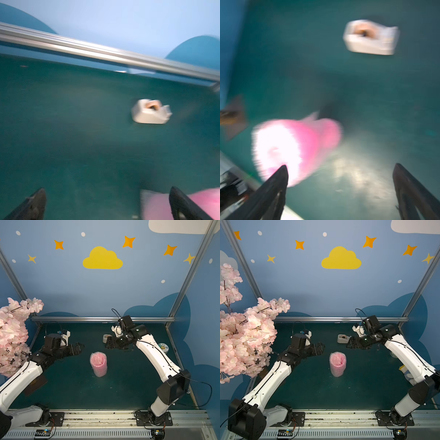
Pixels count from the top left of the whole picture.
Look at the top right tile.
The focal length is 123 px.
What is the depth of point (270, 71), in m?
0.482
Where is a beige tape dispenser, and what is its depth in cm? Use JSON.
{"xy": [371, 38], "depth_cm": 30.1}
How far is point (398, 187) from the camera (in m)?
0.089
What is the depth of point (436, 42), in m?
0.285
